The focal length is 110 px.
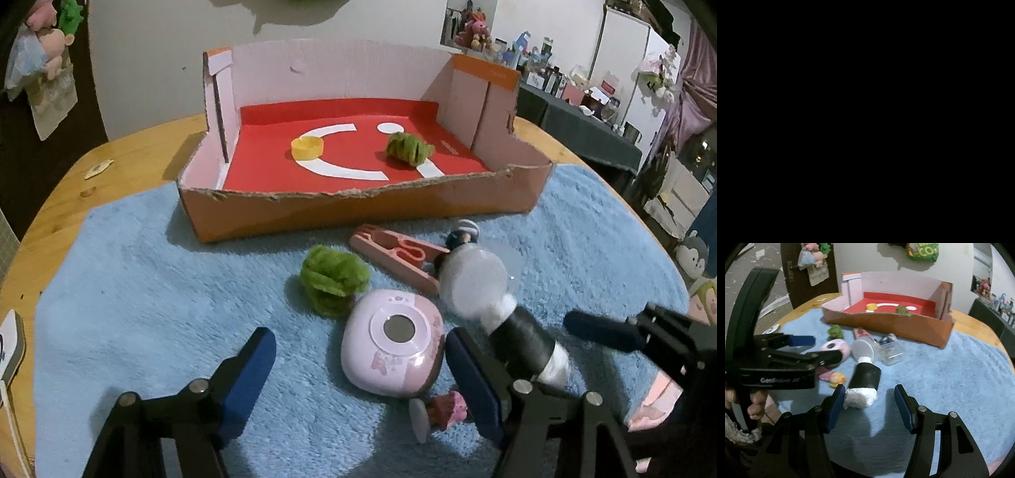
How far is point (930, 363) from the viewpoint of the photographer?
154mm

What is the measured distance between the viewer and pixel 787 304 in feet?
2.55

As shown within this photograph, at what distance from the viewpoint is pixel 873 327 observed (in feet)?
0.67

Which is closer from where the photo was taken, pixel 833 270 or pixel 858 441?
pixel 858 441

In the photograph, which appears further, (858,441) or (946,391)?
(946,391)

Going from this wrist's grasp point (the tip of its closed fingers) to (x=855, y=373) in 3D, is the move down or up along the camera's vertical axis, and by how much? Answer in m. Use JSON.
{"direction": "up", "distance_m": 0.020}

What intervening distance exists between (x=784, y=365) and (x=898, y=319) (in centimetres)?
16.0

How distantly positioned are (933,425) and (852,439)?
3.16 inches

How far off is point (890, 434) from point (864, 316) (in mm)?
178

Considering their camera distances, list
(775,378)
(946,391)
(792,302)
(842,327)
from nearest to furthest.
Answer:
(775,378)
(946,391)
(842,327)
(792,302)

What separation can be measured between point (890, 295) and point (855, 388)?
1.114 feet

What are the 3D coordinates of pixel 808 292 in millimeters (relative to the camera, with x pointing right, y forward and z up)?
(-697, 996, 759)

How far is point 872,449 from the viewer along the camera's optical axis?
83mm

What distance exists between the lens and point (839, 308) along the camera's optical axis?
0.29 meters

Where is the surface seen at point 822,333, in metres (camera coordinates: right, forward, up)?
(-0.103, 0.229, 0.056)

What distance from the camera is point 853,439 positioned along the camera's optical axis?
9.2 cm

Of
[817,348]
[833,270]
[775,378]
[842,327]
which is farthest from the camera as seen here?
[833,270]

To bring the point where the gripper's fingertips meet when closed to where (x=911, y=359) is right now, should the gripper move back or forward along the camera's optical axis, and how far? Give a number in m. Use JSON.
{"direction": "forward", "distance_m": 0.033}

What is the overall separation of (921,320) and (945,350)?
8.0 cm

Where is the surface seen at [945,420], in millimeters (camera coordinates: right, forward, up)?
(55, 57, -44)

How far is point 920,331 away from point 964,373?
104 mm

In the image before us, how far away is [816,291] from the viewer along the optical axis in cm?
108.0

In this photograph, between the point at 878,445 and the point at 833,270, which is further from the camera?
the point at 833,270

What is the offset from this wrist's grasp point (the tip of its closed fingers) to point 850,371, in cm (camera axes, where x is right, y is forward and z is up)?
(-2.7, 2.4, 1.9)

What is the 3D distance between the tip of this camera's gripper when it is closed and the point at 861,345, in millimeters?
56

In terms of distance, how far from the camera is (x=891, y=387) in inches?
5.18

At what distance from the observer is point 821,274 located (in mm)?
1007
